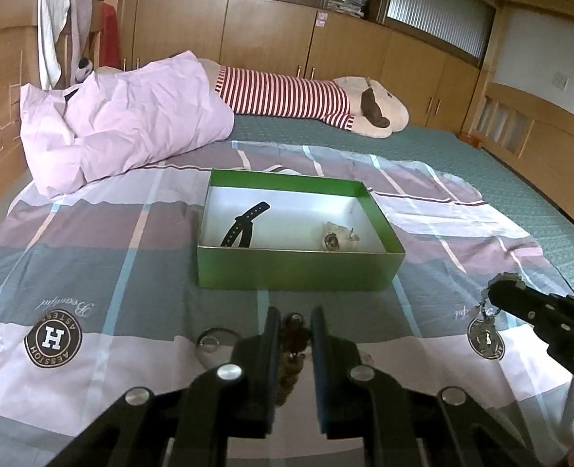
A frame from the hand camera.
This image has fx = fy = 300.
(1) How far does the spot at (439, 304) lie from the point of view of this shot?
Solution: about 0.415 meters
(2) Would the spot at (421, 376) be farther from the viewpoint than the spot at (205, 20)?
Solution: no
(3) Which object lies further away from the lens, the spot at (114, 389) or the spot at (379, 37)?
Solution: the spot at (379, 37)
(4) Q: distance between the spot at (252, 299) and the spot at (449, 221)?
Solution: about 0.512 meters
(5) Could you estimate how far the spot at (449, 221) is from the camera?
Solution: about 0.634 meters
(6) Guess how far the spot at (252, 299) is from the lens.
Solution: about 0.376 meters
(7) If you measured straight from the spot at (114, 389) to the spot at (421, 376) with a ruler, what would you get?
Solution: about 0.351 meters
